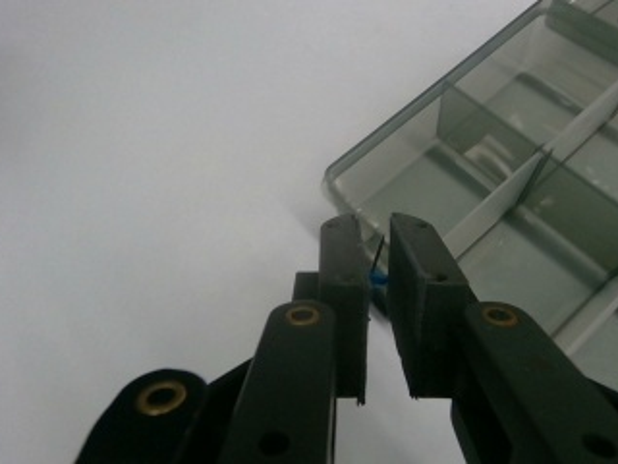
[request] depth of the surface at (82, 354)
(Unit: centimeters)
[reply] ~18.9 cm
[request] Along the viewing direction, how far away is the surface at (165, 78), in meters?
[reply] ~0.250 m
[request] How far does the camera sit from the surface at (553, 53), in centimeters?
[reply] ~20.3 cm
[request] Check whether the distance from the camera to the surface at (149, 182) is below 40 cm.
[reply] yes
